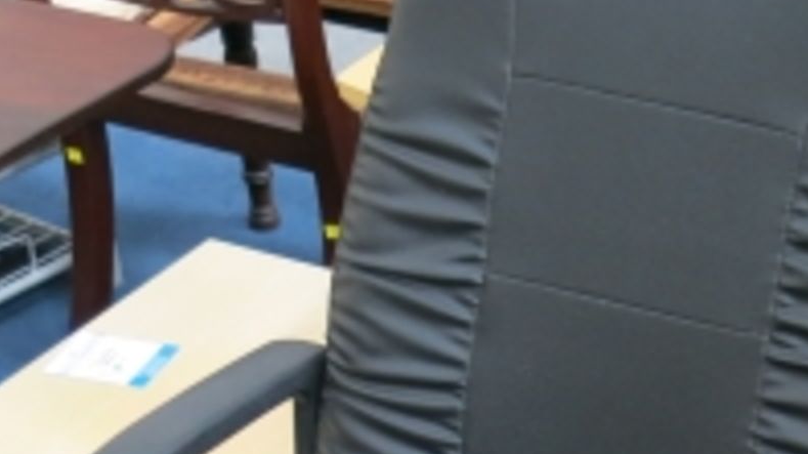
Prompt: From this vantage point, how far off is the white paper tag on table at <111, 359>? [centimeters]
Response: ~258.9 cm

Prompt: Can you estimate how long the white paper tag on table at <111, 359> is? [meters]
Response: ~0.103 m

